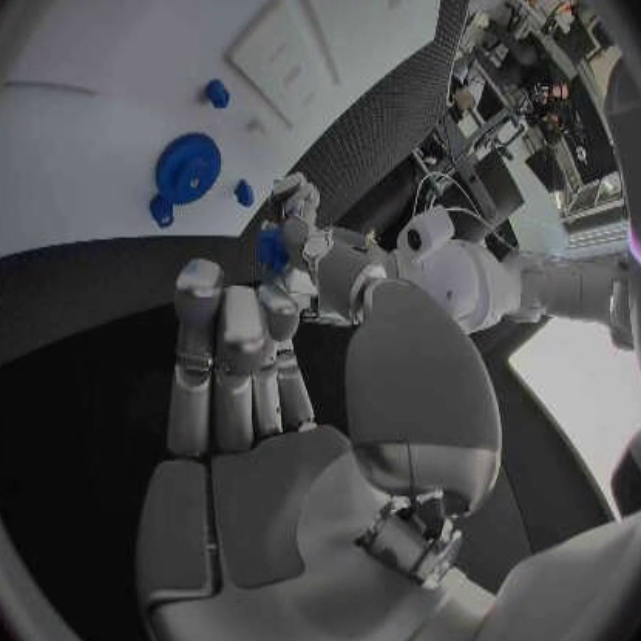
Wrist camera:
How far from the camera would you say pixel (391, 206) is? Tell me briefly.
Looking through the camera, pixel (391, 206) is about 52 inches away.

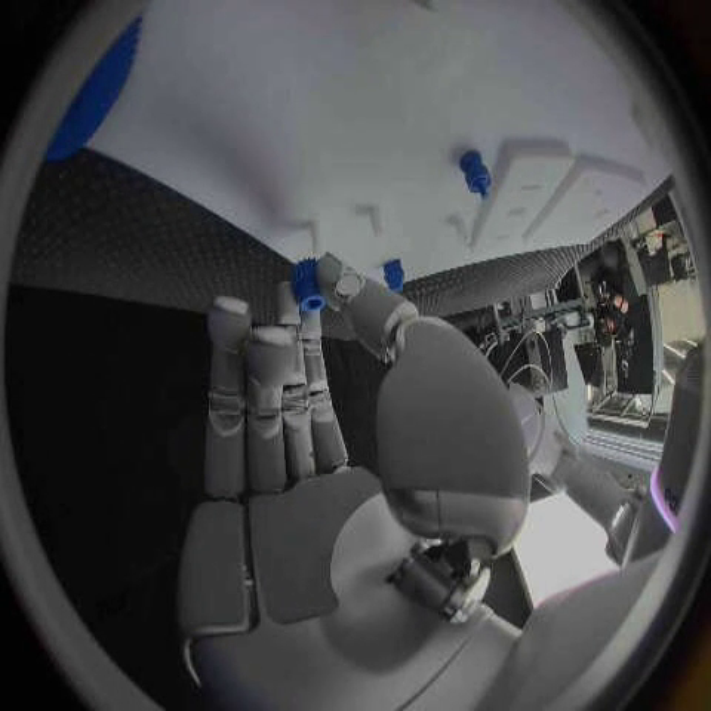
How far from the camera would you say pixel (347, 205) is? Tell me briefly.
Looking through the camera, pixel (347, 205) is about 4 inches away.

